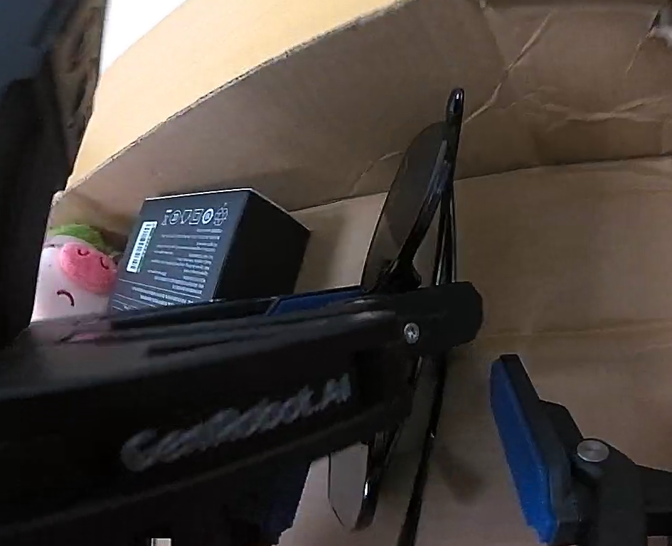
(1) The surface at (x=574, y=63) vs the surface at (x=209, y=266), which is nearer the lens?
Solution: surface at (x=574, y=63)
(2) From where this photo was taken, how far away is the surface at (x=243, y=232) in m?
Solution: 0.187
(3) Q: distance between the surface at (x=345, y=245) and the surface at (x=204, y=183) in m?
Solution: 0.085
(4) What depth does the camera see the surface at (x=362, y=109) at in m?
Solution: 0.156
